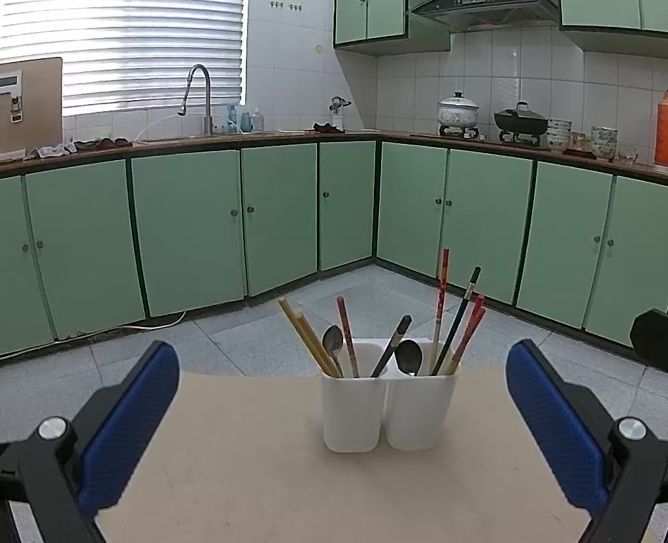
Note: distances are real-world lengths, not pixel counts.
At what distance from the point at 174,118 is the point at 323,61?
1087 mm

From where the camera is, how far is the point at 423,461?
43.4 cm

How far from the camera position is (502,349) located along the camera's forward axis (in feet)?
5.088

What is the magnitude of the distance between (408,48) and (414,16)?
39.4 centimetres

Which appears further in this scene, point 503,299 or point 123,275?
point 503,299

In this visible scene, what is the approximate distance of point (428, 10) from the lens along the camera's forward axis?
178.1cm

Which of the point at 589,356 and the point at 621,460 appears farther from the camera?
the point at 589,356

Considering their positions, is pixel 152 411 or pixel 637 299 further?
pixel 637 299

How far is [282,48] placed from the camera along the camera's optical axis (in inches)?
86.41

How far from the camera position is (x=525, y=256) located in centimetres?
167.6

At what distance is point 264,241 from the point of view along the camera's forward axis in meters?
1.871

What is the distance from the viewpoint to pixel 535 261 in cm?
164.3

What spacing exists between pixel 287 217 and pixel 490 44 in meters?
1.599

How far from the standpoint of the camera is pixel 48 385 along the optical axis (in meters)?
1.176

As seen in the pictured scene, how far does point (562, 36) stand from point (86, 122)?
255.2 cm

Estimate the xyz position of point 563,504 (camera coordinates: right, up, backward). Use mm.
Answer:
(253, -268, -342)

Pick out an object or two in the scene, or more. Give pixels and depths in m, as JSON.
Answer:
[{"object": "white two-cell holder", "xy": [388, 411], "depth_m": 0.440}, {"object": "tabletop", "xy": [341, 539], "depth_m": 0.335}]

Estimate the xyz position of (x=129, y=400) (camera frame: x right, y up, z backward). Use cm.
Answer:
(-5.3, -3.5, -9.1)
